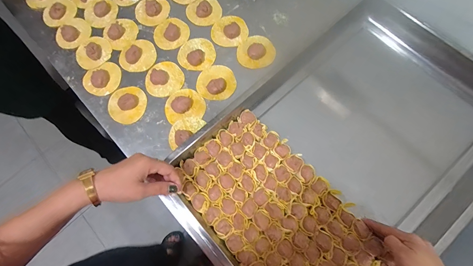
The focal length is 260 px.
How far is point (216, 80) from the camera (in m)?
0.546
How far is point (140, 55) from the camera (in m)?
0.574
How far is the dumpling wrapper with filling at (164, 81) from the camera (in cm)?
56.7
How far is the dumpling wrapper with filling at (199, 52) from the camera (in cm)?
58.4
